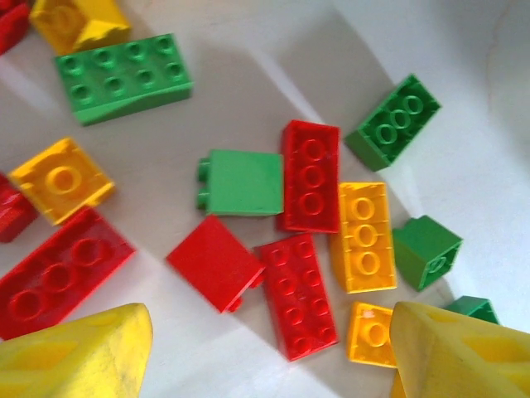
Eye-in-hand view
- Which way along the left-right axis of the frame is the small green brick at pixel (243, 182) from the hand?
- Left.
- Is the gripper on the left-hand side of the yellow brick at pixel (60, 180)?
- Nope.
